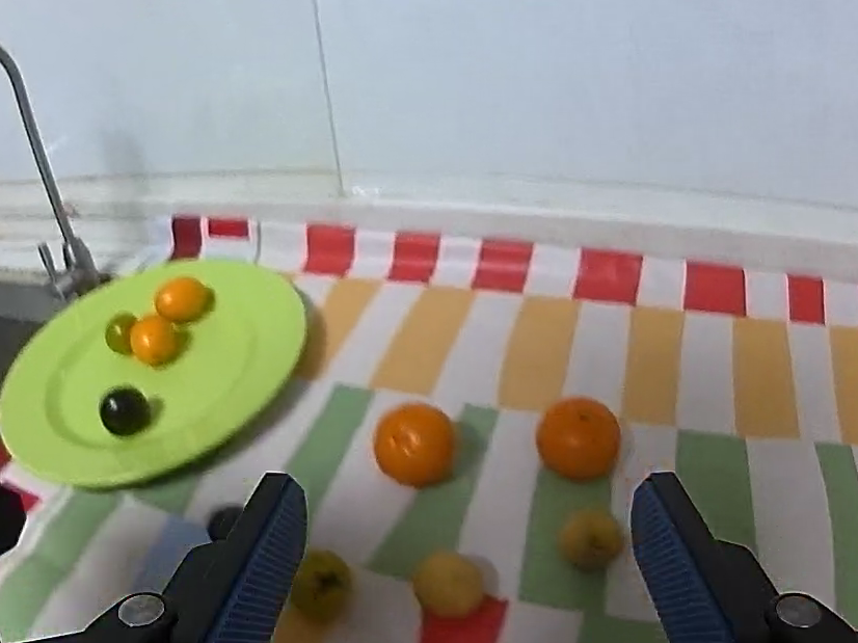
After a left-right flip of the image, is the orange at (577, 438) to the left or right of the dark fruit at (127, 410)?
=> Left
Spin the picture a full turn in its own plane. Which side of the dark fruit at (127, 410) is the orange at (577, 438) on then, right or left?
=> Right
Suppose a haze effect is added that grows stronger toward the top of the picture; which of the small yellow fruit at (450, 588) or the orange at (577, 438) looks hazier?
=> The orange
